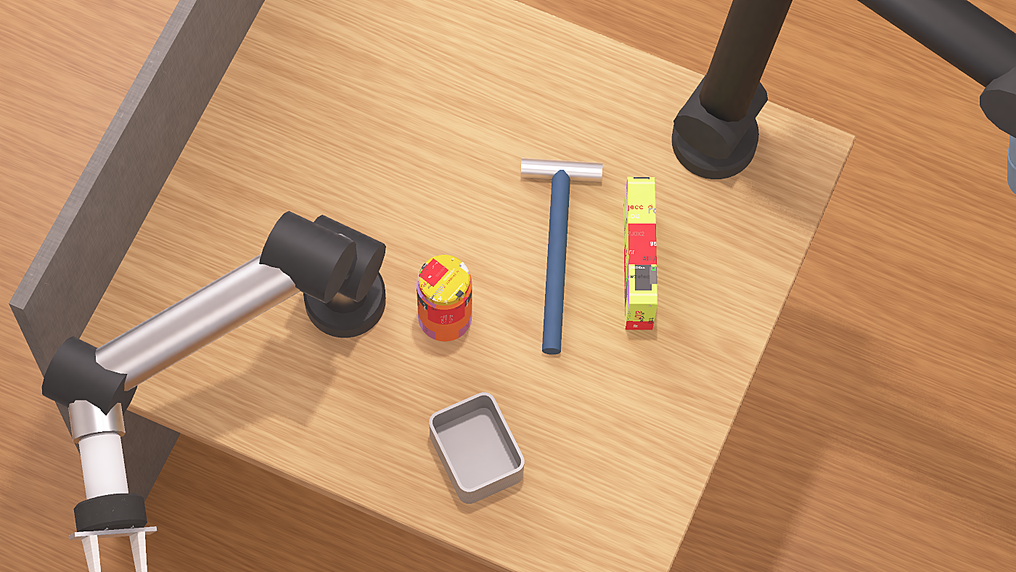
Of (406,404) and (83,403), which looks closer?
(83,403)

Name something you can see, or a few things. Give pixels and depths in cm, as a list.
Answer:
- hammer (557, 235): 323.7 cm
- jar (444, 297): 307.7 cm

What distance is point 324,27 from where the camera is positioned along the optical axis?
3379 millimetres

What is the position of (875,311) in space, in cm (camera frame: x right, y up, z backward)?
(60.8, -4.1, -400.3)

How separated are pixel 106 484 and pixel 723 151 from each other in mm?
928

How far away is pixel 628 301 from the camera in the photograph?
3.141m

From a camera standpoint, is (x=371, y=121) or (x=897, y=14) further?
(x=371, y=121)

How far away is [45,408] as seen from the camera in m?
3.916

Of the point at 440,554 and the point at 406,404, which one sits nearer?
the point at 406,404

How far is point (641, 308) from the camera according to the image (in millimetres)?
3144

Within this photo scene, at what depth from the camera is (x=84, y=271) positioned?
3107 millimetres

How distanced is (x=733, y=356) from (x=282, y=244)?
663 mm

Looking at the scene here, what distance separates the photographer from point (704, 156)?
327.4cm

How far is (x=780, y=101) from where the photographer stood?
4.147 metres

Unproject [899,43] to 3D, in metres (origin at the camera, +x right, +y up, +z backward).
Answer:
(0.679, 0.419, -4.193)

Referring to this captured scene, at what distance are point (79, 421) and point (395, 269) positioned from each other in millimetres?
522

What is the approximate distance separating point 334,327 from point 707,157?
55.7 centimetres

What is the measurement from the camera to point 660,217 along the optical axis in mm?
3277
